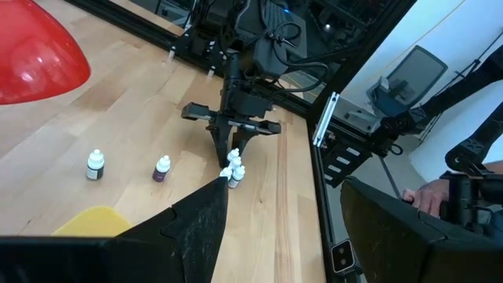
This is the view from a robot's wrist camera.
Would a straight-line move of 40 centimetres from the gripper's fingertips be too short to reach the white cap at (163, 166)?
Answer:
no
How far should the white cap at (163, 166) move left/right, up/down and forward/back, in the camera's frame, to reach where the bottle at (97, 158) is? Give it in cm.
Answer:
left 6.7 centimetres, up 1.4 centimetres and back 4.5 centimetres
